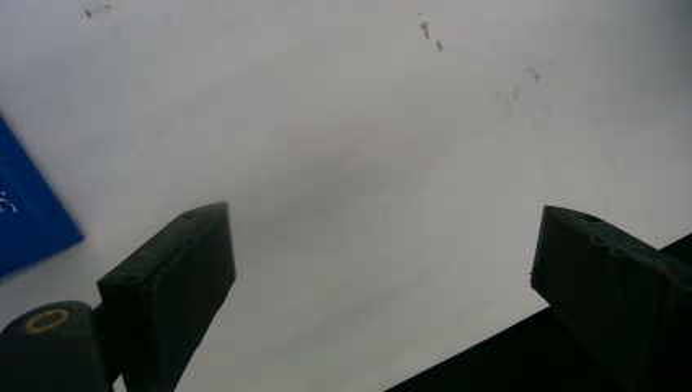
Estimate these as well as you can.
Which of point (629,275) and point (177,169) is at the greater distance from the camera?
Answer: point (177,169)
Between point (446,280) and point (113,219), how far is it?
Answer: 16.5 cm
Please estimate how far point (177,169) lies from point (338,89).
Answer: 8.2 cm
